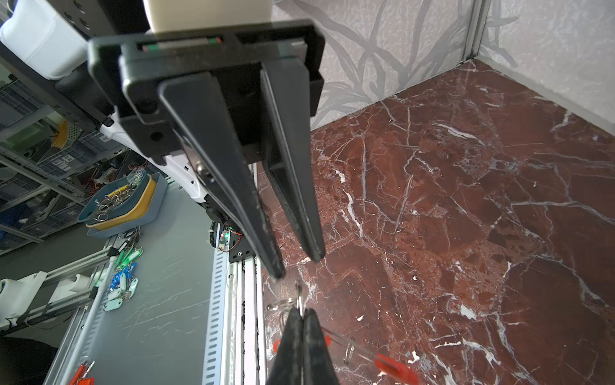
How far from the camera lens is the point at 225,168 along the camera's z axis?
81 millimetres

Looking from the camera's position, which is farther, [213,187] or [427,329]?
[427,329]

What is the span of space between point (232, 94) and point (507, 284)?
17.59 inches

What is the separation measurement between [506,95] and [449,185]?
0.930 ft

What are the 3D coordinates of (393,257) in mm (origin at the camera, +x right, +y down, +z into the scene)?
(176, 110, 403)

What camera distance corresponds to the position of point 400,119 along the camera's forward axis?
1.939 feet

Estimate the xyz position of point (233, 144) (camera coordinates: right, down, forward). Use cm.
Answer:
(-2.5, -1.8, 8.3)

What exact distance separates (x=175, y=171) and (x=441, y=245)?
0.508 metres

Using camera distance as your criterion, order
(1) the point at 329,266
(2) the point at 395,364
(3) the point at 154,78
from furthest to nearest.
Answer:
1. (1) the point at 329,266
2. (2) the point at 395,364
3. (3) the point at 154,78

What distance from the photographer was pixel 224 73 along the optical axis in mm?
90

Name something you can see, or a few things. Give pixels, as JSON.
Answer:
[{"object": "tiny metal ring", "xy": [299, 297]}, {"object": "keys", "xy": [327, 340]}]

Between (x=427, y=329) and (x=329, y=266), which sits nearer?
(x=427, y=329)

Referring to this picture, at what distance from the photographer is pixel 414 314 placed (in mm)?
346

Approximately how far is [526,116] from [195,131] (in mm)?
668

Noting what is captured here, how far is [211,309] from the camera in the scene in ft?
1.543

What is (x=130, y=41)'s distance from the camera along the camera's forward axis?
8.6 cm

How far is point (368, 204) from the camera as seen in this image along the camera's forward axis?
0.483 m

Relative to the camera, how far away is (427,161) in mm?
489
